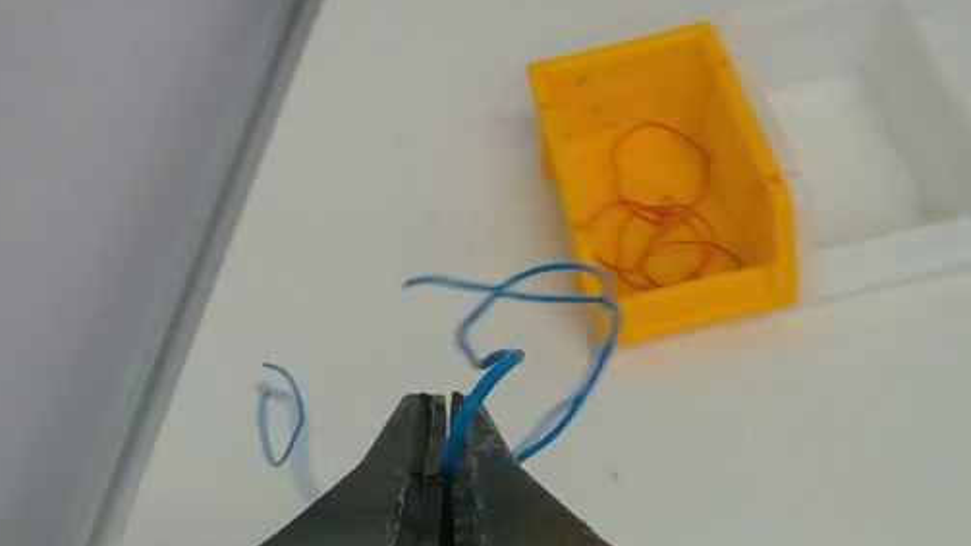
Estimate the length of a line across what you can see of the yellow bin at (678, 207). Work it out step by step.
Real size ≈ 17.8 cm
Edges: (633, 41), (700, 323)
Size in pixels = √((700 - 633)² + (323 - 41)²) = 290 px
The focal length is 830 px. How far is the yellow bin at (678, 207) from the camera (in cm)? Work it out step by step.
Depth = focal length · real size / size in pixels = 830 · 17.8 / 290 = 50.9 cm
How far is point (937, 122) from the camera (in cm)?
48.3
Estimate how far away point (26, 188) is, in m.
0.477
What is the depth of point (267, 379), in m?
0.550
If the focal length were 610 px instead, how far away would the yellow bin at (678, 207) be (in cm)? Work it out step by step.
Depth = focal length · real size / size in pixels = 610 · 17.8 / 290 = 37.4 cm
